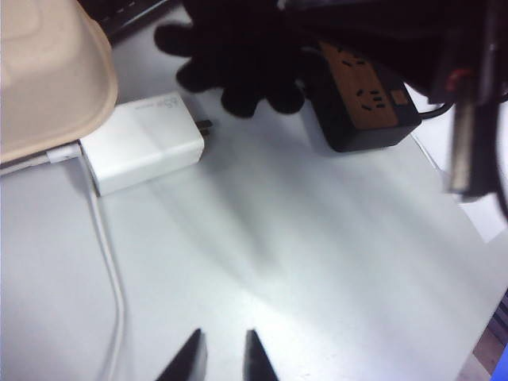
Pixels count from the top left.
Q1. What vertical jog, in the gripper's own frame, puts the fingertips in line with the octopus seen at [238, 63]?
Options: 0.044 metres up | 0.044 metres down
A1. 0.044 metres up

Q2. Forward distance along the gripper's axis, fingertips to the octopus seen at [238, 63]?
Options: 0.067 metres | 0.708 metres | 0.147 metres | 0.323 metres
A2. 0.147 metres

